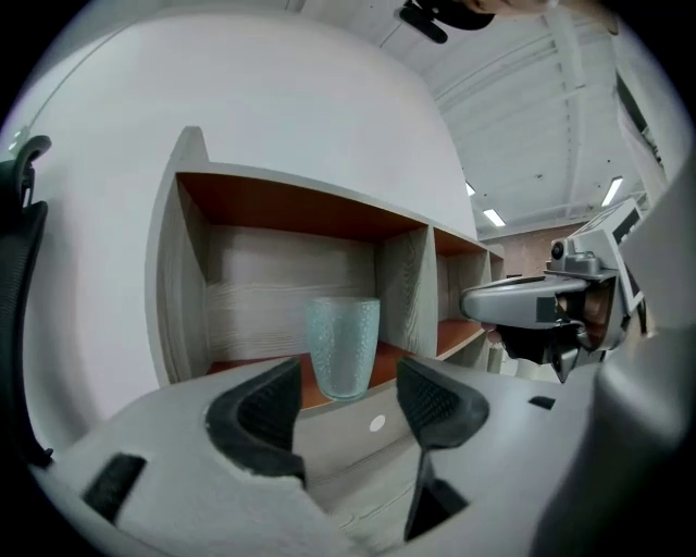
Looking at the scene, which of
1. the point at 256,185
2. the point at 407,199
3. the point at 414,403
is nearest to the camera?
the point at 414,403

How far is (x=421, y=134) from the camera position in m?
0.51

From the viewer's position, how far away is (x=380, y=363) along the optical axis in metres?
0.22

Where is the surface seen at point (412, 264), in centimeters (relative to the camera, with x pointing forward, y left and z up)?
(25.3, -10.2, 2.0)

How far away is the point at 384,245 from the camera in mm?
312

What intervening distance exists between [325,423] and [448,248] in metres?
0.50

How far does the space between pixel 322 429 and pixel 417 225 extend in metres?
0.44

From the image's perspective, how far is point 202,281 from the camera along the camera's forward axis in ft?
0.57

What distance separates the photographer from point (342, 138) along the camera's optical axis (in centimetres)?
32.1

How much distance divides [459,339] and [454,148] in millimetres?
1016

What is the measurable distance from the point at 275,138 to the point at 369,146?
237 millimetres

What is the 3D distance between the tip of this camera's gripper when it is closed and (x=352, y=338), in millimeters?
24

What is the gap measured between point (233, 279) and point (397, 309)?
271mm

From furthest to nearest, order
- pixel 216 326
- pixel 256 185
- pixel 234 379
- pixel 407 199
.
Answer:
pixel 407 199
pixel 216 326
pixel 256 185
pixel 234 379

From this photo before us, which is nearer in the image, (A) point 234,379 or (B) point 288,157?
(A) point 234,379

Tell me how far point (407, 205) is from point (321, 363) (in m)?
0.43

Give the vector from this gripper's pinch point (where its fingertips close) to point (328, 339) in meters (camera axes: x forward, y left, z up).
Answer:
(0.024, 0.025, 0.000)

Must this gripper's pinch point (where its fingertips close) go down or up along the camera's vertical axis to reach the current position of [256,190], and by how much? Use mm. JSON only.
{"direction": "up", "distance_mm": 135}

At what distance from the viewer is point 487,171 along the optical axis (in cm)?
181.2

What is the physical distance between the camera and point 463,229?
1.953 feet

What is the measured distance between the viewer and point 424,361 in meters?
0.10

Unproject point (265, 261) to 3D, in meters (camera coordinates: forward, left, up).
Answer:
(0.237, 0.128, 0.024)

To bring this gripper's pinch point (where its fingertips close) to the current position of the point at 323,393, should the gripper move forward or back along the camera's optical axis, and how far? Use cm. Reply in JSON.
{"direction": "forward", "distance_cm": 3.4}

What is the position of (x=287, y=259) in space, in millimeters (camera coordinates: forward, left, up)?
(254, 98, 28)

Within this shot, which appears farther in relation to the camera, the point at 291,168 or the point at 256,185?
the point at 291,168

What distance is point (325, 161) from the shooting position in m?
0.30

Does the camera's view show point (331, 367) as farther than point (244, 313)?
No
